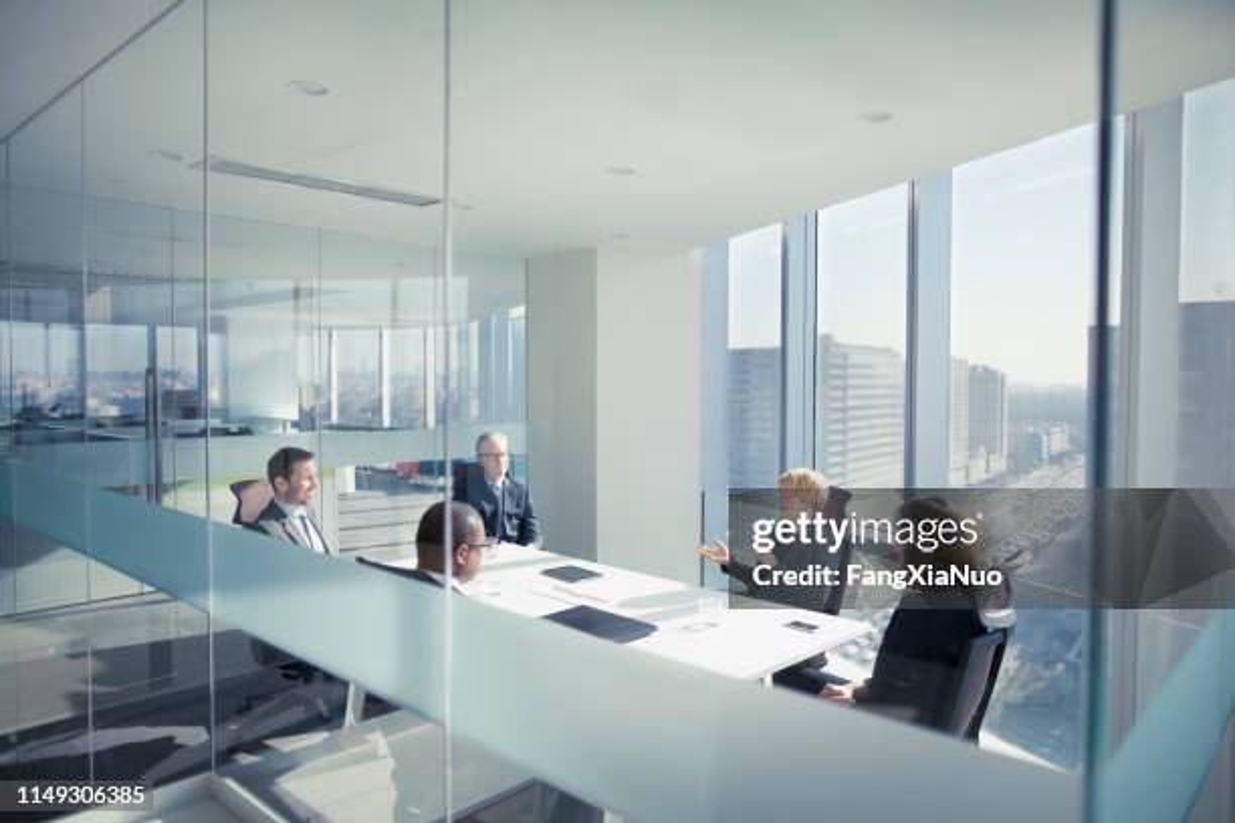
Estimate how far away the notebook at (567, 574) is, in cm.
322.7
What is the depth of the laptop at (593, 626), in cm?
225.6
